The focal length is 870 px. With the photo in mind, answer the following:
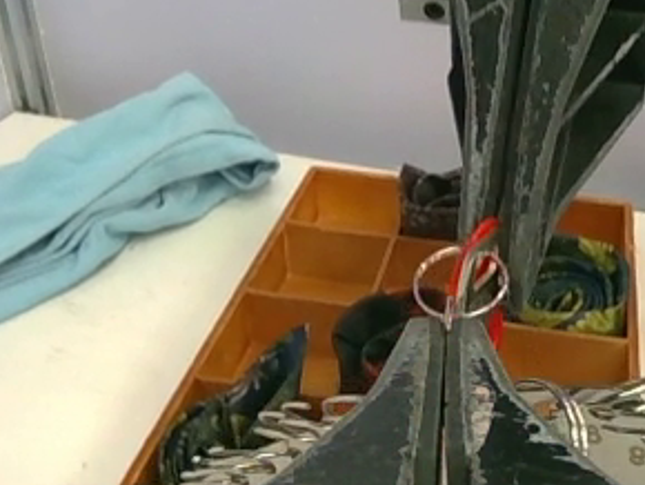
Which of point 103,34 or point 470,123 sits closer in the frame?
point 470,123

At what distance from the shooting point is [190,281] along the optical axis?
67.7 centimetres

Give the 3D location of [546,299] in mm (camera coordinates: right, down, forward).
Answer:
(148, 38, 562)

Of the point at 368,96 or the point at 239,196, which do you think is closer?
the point at 239,196

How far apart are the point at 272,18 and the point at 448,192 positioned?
29.9 centimetres

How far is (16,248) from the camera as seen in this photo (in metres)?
0.663

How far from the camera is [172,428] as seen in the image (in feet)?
1.567

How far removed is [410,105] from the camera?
2.748ft

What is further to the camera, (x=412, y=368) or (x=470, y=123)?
(x=470, y=123)

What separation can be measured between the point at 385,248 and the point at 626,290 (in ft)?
0.562

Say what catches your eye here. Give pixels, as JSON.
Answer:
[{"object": "small split ring", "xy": [461, 283]}]

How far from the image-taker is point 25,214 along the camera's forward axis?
685 mm

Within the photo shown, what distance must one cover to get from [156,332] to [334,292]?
12.6cm

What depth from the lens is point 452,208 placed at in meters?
0.612

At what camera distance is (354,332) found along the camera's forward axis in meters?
0.505

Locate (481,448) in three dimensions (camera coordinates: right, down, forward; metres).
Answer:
(0.017, 0.021, 0.089)

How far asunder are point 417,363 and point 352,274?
20.48 inches

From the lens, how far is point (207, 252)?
0.708 metres
